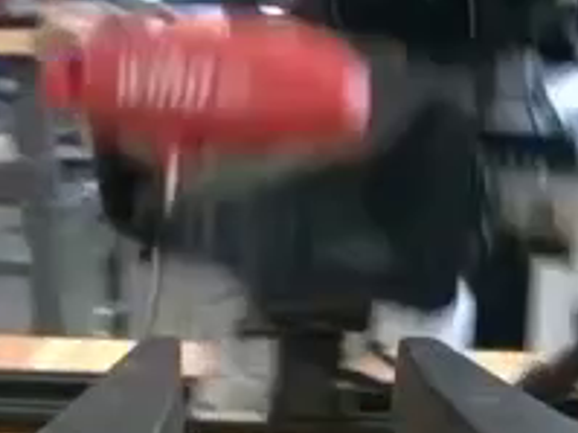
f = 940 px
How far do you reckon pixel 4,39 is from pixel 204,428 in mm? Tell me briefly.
Taking depth into account, pixel 4,39 and pixel 204,428 are 1589 millimeters apart.
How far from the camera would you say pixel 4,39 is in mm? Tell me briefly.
The estimated depth of pixel 4,39 from the camera is 2058 millimeters.
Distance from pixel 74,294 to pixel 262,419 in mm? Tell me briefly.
Going straight from pixel 262,419 to pixel 74,294 covers 1865 millimeters.
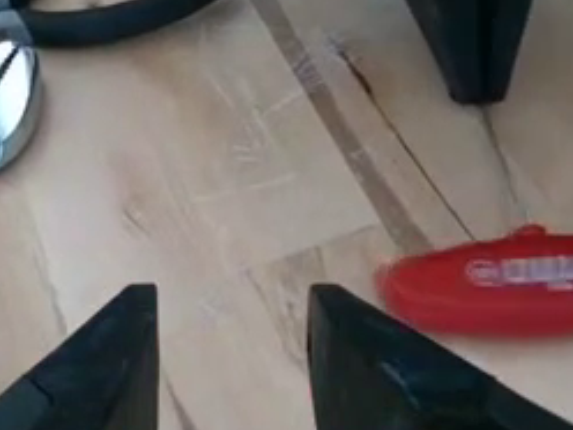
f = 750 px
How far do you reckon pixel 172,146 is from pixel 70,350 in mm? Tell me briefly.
Taking depth into account, pixel 172,146 and pixel 70,350 are 147 millimeters apart.
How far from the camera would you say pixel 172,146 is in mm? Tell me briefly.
The estimated depth of pixel 172,146 from the camera is 220 millimeters.
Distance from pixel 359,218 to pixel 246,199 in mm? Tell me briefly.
Going straight from pixel 246,199 to pixel 359,218 covers 32 millimeters.
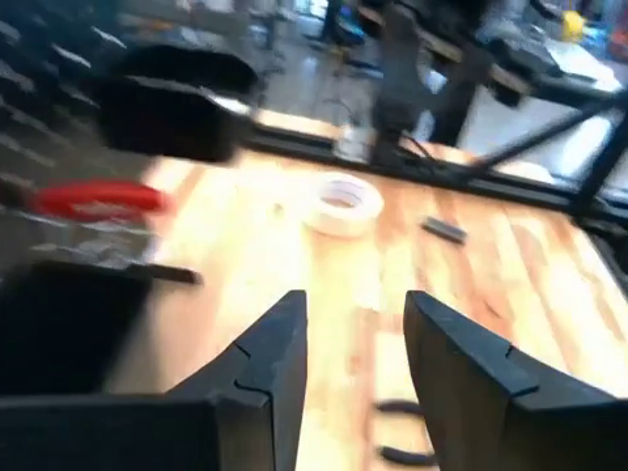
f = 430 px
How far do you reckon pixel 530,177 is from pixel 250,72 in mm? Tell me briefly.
Taking depth into account, pixel 530,177 and pixel 250,72 are 662 millimeters apart.
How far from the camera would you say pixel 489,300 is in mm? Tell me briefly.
The estimated depth of pixel 489,300 from the camera is 545 millimeters.
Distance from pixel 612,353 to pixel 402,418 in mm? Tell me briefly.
Going straight from pixel 402,418 to pixel 612,353 covers 301 millimeters.
